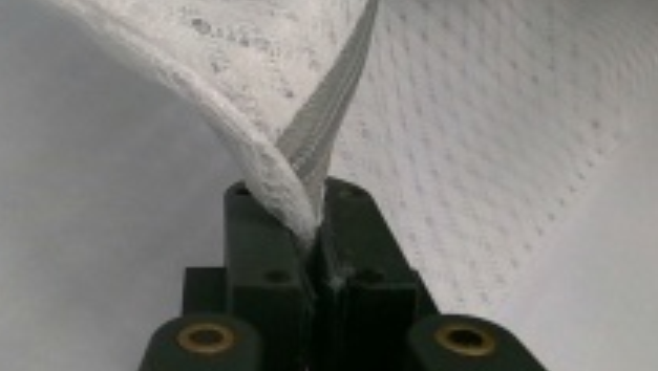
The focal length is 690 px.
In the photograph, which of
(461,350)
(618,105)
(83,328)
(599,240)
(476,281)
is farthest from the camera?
(618,105)

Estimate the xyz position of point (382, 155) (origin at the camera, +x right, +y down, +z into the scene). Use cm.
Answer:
(1.1, -0.7, 16.0)

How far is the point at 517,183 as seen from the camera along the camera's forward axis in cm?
18.2

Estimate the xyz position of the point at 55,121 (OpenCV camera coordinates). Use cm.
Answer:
(-5.0, -1.2, 11.9)

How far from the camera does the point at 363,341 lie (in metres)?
0.077

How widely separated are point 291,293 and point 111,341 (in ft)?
0.168

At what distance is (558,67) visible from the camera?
0.667 feet

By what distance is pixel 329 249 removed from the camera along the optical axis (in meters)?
0.088

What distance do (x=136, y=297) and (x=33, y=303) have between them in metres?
0.018

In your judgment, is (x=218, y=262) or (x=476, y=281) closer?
(x=218, y=262)

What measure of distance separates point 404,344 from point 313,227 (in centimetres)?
2.7

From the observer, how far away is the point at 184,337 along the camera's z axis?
0.234 feet

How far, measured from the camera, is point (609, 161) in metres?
0.204

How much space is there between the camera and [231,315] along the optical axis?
0.078m

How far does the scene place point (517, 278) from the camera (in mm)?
173

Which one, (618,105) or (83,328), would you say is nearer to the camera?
(83,328)

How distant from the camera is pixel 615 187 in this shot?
0.665ft

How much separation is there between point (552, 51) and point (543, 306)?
73mm

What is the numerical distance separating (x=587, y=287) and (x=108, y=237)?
0.125 m

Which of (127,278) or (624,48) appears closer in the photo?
(127,278)

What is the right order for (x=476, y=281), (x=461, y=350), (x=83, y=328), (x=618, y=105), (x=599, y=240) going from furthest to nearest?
(x=618, y=105) > (x=599, y=240) > (x=476, y=281) > (x=83, y=328) > (x=461, y=350)

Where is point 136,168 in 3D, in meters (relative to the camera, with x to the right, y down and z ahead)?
(-0.036, -0.003, 0.126)

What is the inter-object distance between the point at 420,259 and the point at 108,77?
7.8 centimetres
